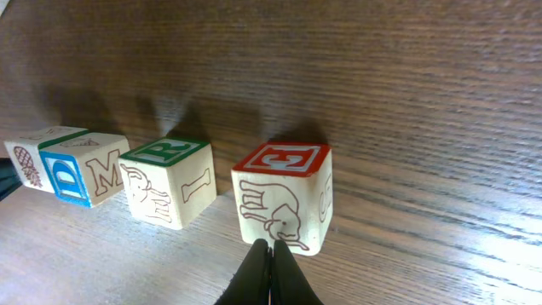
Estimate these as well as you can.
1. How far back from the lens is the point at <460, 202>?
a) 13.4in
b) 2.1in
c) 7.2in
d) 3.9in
d) 3.9in
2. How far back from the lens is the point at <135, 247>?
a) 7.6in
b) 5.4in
a) 7.6in
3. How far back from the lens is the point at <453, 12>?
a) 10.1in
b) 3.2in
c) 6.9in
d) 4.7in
b) 3.2in
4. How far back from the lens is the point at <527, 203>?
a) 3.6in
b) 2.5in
a) 3.6in
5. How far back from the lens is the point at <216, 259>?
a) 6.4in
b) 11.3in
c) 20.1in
a) 6.4in
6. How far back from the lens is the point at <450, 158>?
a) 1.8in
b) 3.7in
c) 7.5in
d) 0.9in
b) 3.7in
